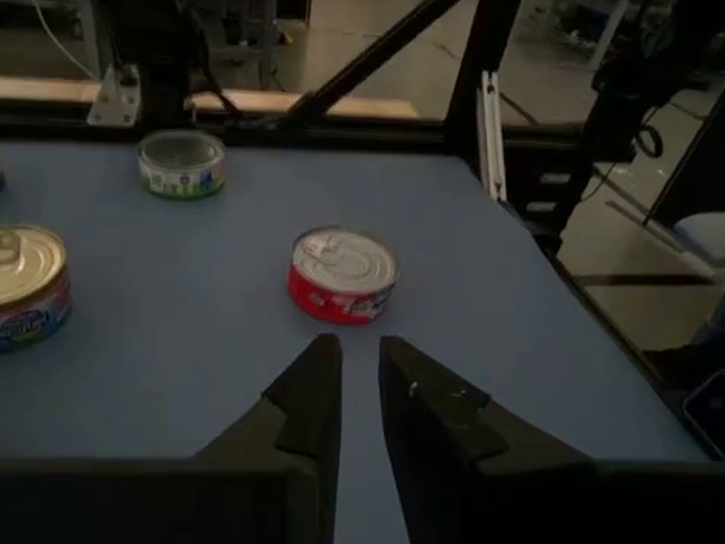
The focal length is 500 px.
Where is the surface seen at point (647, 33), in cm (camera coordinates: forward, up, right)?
(62.6, 28.7, 34.1)

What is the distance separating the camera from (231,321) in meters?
0.35

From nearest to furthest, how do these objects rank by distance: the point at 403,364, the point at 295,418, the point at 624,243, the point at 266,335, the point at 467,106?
the point at 295,418, the point at 403,364, the point at 266,335, the point at 467,106, the point at 624,243

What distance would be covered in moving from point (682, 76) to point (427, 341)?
0.53 metres

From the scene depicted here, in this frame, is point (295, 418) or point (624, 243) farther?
point (624, 243)

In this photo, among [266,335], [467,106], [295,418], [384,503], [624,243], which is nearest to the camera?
[295,418]

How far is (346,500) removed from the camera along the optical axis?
0.863 ft

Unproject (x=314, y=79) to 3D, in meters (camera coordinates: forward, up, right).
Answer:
(3.057, 1.187, -0.302)

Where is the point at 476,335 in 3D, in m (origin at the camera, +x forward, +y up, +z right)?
(0.386, -0.048, 0.086)

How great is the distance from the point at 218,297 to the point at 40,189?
0.22m

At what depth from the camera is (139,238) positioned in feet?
1.31

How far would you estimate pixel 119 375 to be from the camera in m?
0.29

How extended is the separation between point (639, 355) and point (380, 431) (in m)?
0.23

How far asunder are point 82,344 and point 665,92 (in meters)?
0.72

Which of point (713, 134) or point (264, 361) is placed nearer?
point (264, 361)

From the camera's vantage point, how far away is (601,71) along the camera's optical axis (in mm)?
691

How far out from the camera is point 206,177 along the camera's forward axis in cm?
45.9

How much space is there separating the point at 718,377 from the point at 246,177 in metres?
0.42

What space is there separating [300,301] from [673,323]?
198.7 cm

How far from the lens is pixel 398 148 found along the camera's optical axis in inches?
24.53

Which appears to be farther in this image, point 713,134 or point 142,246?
point 713,134

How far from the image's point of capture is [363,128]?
62.7cm

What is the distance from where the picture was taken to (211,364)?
315mm
